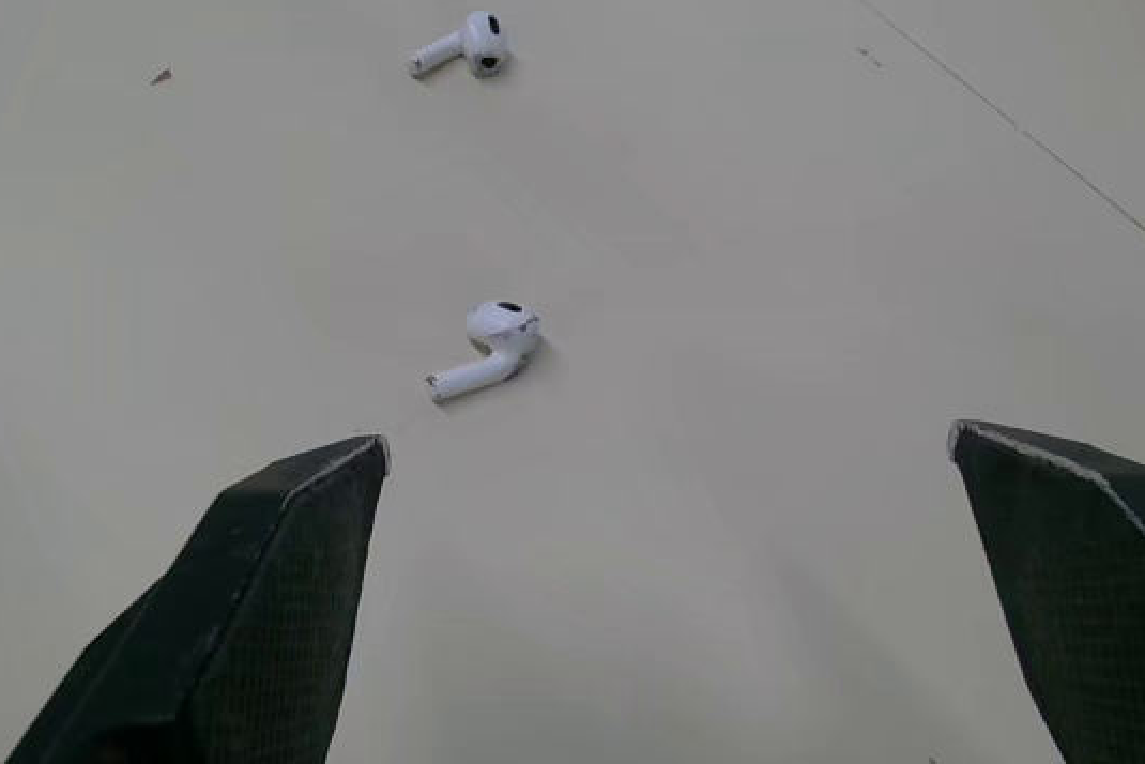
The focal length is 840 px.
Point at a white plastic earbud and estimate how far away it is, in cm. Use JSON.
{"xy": [501, 328], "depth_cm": 19.0}
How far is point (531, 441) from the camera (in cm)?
18.1
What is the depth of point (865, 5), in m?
0.287
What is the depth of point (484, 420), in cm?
18.2
